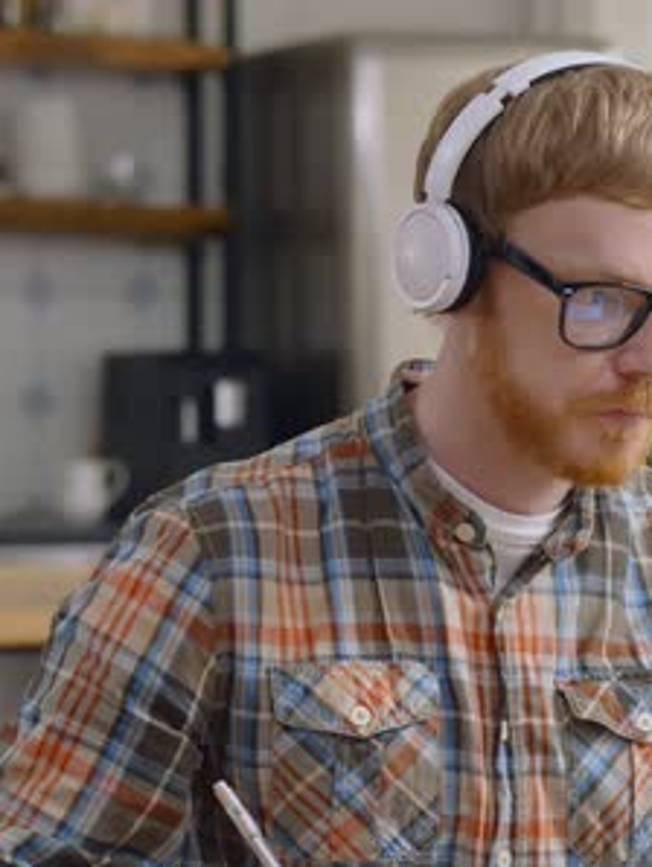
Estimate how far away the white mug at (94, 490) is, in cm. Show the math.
Endpoints: (93, 455), (93, 524)
Actual span ≈ 14.1 cm
Span in the image = 524 − 455 = 69 px
Focal length ≈ 2680 px
Distance from the camera = focal length × actual span / span in the image = 2680 × 14.1 / 69 = 547.7 cm
